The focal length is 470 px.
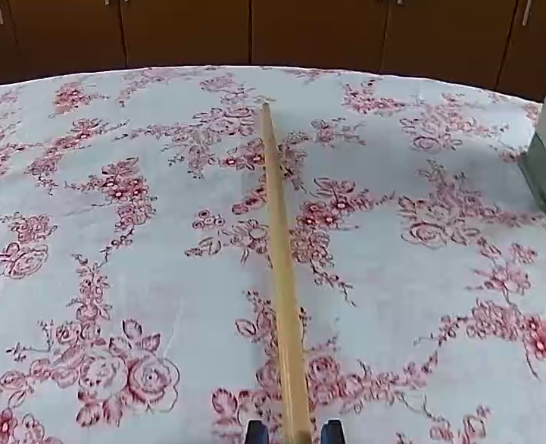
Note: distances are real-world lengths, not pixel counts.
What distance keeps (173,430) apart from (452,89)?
11.42 inches

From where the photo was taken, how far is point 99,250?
179mm

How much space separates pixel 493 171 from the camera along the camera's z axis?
0.233m

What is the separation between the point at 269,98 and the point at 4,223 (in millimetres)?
164

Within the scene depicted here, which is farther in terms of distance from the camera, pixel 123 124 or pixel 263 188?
pixel 123 124

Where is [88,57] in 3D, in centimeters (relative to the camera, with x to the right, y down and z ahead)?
(-56.4, -53.2, 131.1)

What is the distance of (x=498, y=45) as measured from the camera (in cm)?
121.7

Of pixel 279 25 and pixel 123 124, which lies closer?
pixel 123 124

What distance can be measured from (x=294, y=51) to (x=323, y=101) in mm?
1114

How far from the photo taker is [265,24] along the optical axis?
1253 millimetres

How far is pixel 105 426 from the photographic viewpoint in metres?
0.121

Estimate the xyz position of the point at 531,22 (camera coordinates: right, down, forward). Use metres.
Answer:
(0.737, -0.635, 1.148)

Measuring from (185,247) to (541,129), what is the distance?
0.633 feet

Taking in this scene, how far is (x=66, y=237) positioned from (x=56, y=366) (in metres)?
0.065

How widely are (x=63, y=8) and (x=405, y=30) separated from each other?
0.988 metres

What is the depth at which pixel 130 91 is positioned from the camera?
0.289 meters

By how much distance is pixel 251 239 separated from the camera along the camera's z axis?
184mm

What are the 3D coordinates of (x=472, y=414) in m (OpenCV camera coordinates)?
(0.062, 0.057, 0.125)

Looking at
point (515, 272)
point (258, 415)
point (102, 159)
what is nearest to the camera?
point (258, 415)

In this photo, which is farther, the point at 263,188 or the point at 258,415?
the point at 263,188

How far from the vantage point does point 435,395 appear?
5.15 inches

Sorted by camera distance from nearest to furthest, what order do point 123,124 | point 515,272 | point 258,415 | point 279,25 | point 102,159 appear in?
point 258,415, point 515,272, point 102,159, point 123,124, point 279,25

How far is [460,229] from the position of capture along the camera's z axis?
19.4 cm
